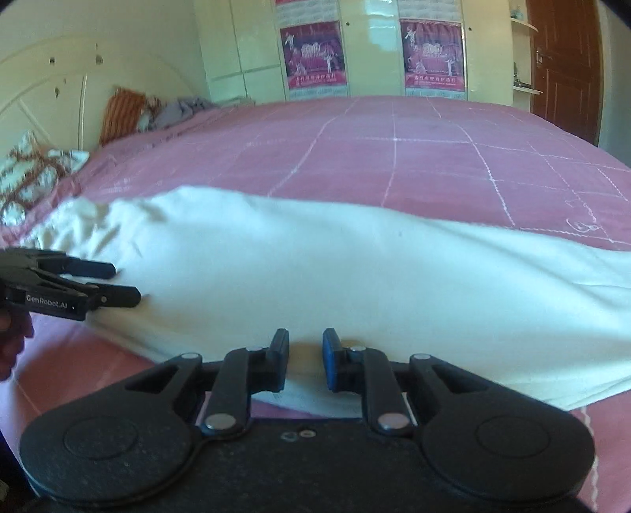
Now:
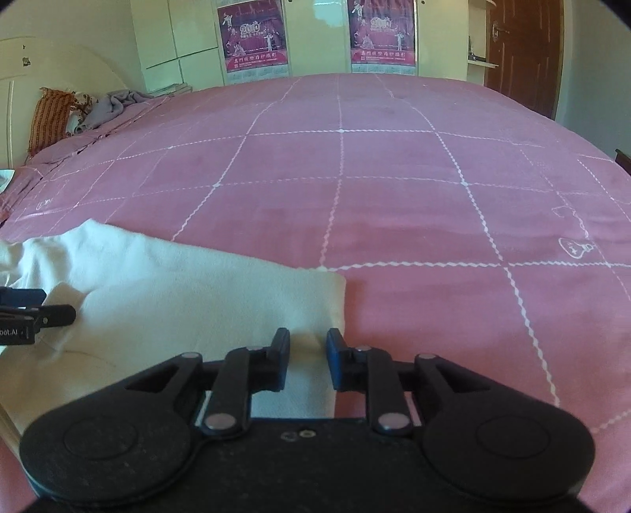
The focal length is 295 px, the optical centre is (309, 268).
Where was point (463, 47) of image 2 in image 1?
[508, 73]
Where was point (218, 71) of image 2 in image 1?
[280, 88]
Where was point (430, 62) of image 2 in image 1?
[478, 88]
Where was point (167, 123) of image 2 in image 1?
[241, 127]
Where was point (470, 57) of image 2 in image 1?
[516, 84]
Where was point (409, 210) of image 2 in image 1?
[445, 192]
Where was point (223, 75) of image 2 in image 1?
[285, 92]
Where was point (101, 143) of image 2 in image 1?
[175, 139]
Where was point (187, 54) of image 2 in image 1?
[251, 69]
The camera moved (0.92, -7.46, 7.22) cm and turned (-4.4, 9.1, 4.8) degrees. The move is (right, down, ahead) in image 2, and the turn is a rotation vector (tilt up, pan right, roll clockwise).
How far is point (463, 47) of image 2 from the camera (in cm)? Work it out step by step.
In image 1: (508, 73)
Lens distortion: too large to triangulate
Depth by eye ≈ 121.7 cm
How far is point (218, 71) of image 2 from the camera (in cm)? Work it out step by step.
In image 1: (280, 88)
Lens distortion: too large to triangulate
Depth by eye ≈ 146.6 cm
